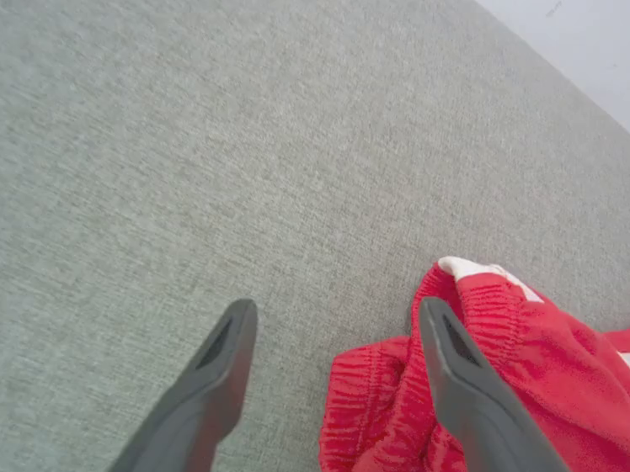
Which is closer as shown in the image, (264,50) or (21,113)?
(21,113)

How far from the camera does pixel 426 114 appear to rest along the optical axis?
0.223m

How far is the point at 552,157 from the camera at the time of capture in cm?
25.1

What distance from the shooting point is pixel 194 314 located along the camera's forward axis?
0.479ft

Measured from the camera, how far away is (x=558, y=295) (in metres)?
0.205

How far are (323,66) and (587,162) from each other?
0.190 meters

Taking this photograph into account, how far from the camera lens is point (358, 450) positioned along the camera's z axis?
138 mm

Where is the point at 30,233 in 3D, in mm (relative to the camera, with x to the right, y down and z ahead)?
(-91, -1, 141)

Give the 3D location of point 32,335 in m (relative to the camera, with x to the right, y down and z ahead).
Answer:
(-0.084, 0.030, 0.130)

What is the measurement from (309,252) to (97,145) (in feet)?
0.279

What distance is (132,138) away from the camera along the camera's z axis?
0.160 metres

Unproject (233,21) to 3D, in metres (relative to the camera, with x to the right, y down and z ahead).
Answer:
(-0.037, -0.099, 0.199)

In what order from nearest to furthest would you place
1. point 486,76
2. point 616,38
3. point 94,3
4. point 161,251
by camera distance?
point 161,251 < point 94,3 < point 486,76 < point 616,38

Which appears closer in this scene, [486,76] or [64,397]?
[64,397]

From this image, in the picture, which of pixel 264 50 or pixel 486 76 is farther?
pixel 486 76

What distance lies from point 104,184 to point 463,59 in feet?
0.720

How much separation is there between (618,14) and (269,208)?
50.3 cm

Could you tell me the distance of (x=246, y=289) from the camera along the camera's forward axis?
15.3cm

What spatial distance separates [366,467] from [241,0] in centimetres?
20.9

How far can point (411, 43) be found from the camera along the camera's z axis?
24.5cm

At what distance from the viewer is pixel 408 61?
23.7 cm

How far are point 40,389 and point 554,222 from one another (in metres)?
0.243

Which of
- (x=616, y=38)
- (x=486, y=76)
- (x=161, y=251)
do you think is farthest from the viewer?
(x=616, y=38)
